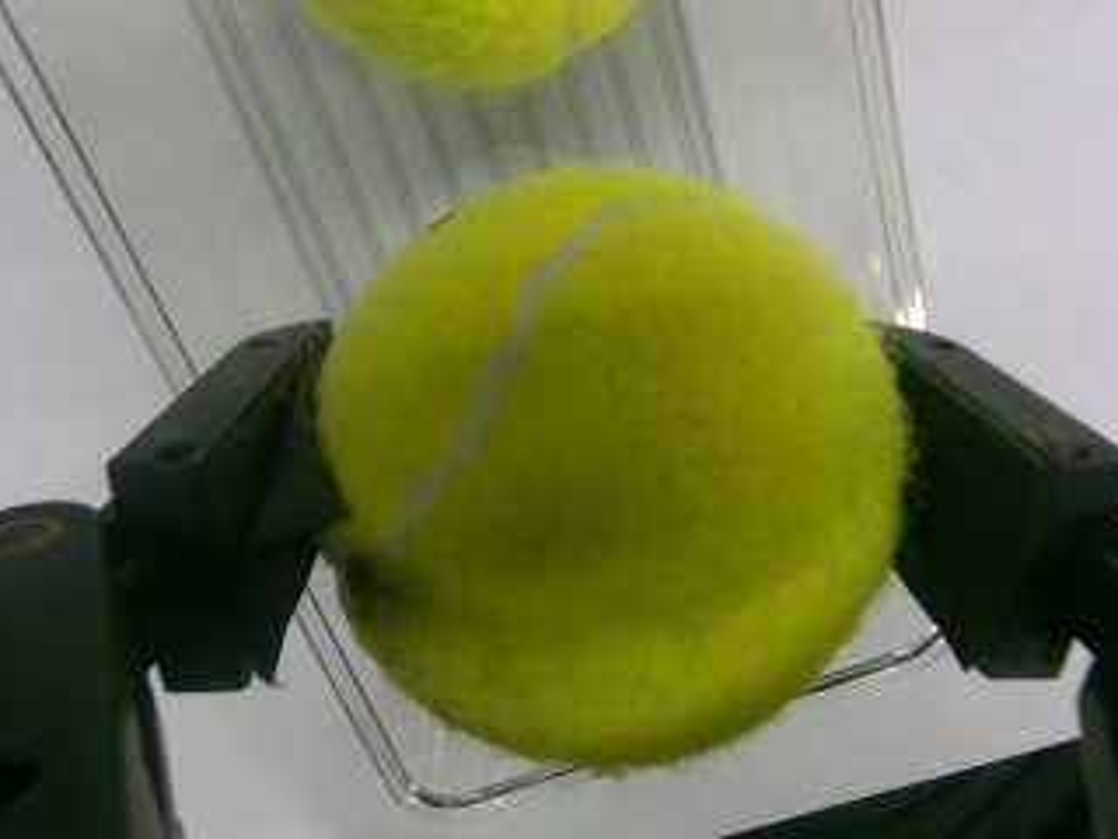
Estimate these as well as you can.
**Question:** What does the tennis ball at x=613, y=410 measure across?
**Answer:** Maybe 0.064m.

